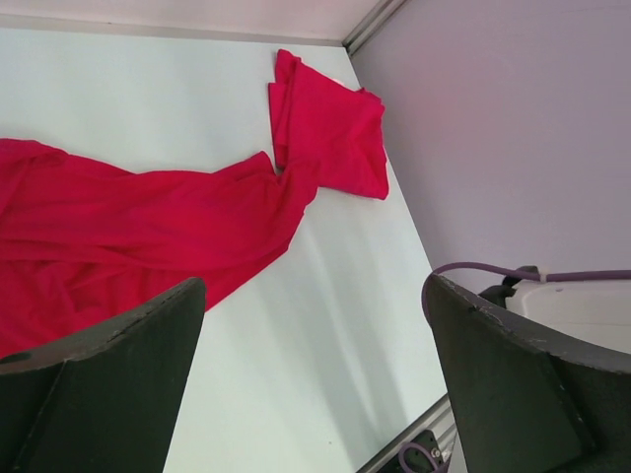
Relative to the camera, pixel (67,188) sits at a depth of 44.2 centimeters.
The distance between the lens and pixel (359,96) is 72.8 centimeters.
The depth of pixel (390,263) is 70.7 centimeters.
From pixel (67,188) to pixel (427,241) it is 65.3 centimeters.
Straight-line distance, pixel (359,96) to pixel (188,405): 59.1 centimeters.
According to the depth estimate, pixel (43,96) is 46.1 centimeters from the camera.
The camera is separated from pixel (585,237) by 59.0 centimeters.
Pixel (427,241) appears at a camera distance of 82.6 centimeters.
